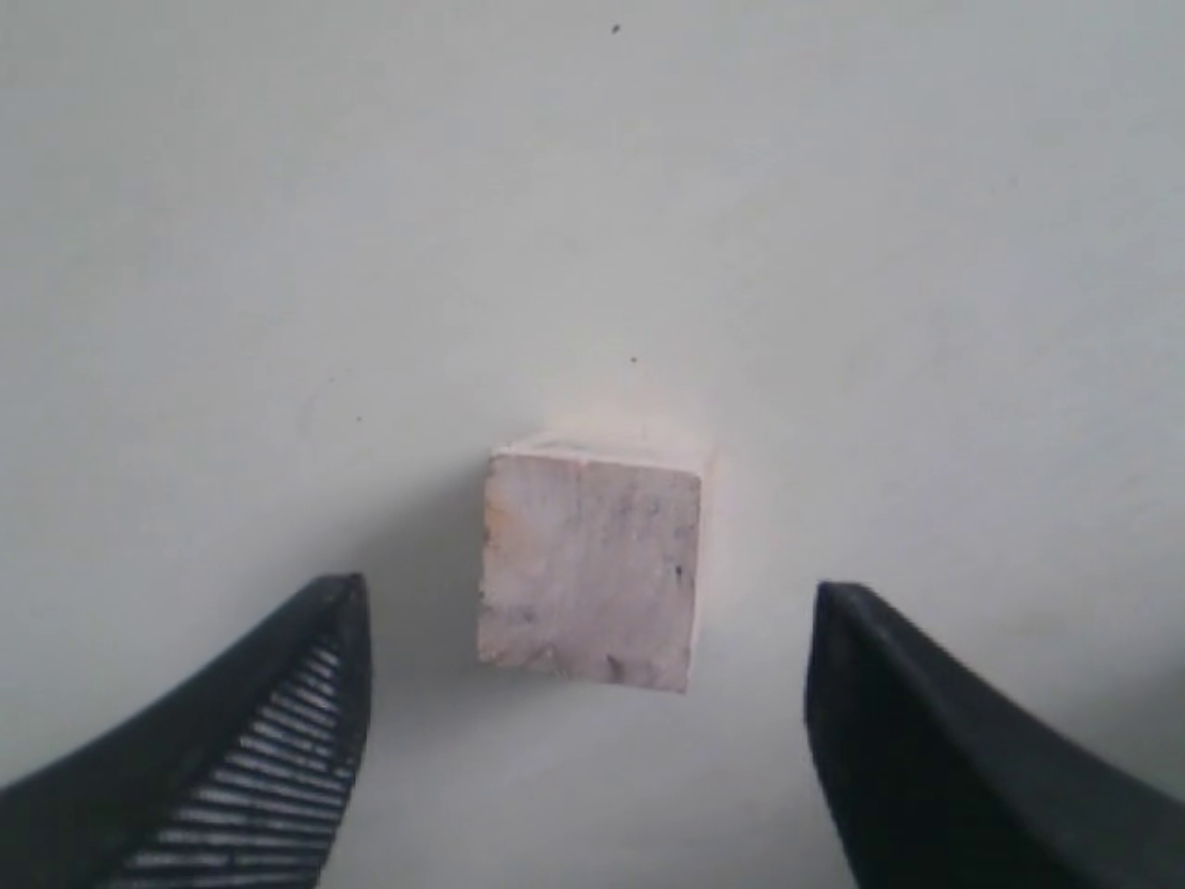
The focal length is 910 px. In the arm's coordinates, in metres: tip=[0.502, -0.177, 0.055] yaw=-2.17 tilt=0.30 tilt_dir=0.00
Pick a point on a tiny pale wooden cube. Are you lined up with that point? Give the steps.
Tiny pale wooden cube: pixel (593, 565)
Going straight down, the gripper lands at: (634, 569)
Error right in the picture ≈ -0.006 m
Error up in the picture ≈ 0.000 m
Picture right, in the arm's axes = (cos(yaw), sin(yaw)) = (cos(-2.17), sin(-2.17)) = (-0.564, -0.826)
Picture up, in the arm's axes = (-sin(yaw), cos(yaw)) = (0.826, -0.564)
Move = error right × picture right + error up × picture up = -0.006 × (-0.564, -0.826) + 0.000 × (0.826, -0.564) = (0.003, 0.005) m
New position = tip + move = (0.502, -0.177) + (0.003, 0.005) = (0.505, -0.172) m
Distance to move = √(0.003² + 0.005²) = 0.006 m
Lined up (within 0.02 m)? 0.006 < 0.02, so yes
